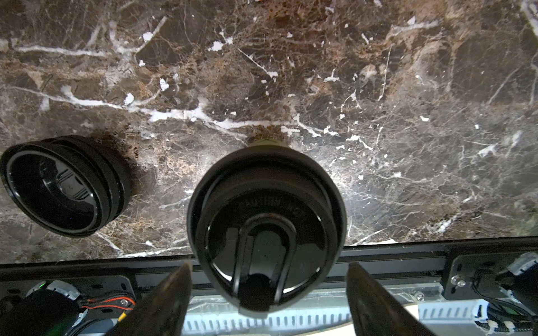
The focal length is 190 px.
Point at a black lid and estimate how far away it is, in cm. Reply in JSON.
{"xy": [266, 216], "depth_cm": 8.7}
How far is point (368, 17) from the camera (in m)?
0.169
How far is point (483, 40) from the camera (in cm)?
17.4
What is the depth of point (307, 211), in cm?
8.8
